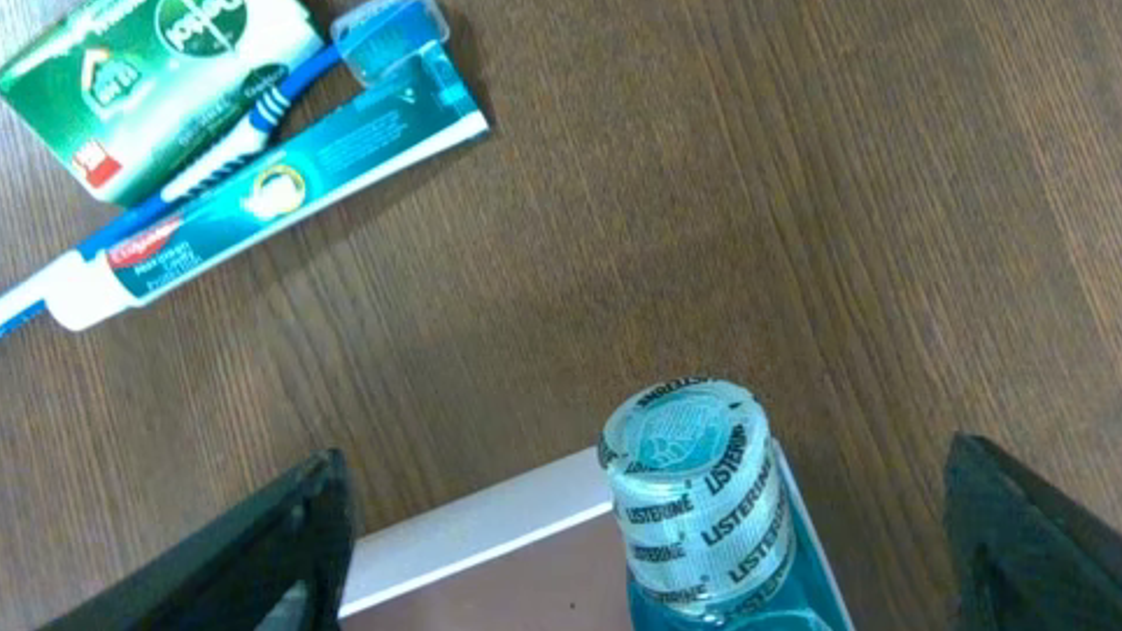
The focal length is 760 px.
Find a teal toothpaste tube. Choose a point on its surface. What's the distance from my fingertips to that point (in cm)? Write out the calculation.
Where the fingertips would meet: pixel (617, 492), depth ≈ 9.5 cm
Teal toothpaste tube: pixel (417, 115), depth ≈ 25.5 cm
Ahead = object depth − fingertip depth = 25.5 − 9.5 = 16.0 cm
Right of the fingertips ≈ -6.8 cm
Down from the fingertips ≈ -6.8 cm
Total distance = √(ahead² + right² + down²) = √(16.0² + (-6.8)² + (-6.8)²) = 18.7 cm
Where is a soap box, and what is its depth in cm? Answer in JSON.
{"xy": [131, 84], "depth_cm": 23.2}
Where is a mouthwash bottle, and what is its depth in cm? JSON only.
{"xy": [732, 576], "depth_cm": 13.1}
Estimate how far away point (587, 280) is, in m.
0.261
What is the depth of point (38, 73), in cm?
23.1
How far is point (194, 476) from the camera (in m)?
0.243
